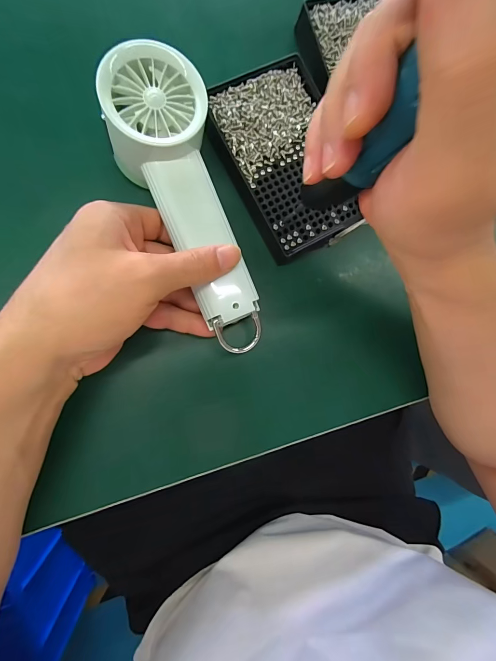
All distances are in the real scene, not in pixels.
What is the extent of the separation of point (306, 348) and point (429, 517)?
19.3 cm

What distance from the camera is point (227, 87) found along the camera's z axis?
0.239m

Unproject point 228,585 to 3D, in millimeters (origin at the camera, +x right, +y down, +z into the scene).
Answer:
(-17, 221, 277)

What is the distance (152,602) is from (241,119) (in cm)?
48.6

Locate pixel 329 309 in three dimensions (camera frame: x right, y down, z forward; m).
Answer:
(0.073, -0.019, 0.285)

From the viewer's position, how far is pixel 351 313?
0.281 meters

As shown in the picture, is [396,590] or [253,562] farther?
[253,562]

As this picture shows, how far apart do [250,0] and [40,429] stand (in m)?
0.350

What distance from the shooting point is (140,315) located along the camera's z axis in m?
0.164

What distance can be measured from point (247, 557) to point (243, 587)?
0.092 feet

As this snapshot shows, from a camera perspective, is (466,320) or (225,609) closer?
(466,320)

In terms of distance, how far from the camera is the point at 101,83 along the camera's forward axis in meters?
0.181

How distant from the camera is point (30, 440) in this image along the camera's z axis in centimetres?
17.6

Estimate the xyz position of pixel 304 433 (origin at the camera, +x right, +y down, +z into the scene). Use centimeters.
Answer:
(4.8, 8.7, 27.2)

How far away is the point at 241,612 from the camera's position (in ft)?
0.841

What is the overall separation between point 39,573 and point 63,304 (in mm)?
827

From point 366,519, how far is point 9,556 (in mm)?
304

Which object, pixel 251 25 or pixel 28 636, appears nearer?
pixel 251 25

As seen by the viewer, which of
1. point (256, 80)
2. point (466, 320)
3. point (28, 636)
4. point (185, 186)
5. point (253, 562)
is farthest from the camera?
point (28, 636)

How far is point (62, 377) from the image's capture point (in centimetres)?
17.4

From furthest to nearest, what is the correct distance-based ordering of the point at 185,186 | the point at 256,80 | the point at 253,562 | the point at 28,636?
the point at 28,636 > the point at 253,562 > the point at 256,80 > the point at 185,186

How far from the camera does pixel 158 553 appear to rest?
374mm

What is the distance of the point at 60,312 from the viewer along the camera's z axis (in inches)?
5.81
